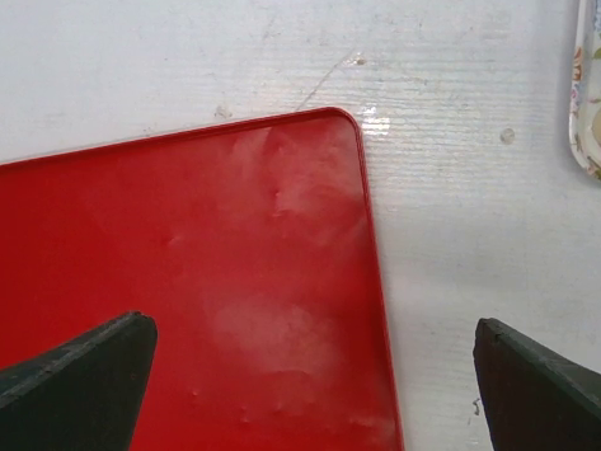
**Question:** Left or right: which lateral move takes the gripper toward the shallow red plastic lid?
**Answer:** left

**Question:** Can you tell me whether moving the gripper 4.6 centimeters forward would bring its fingertips beyond the shallow red plastic lid? Return a boolean.
**Answer:** False

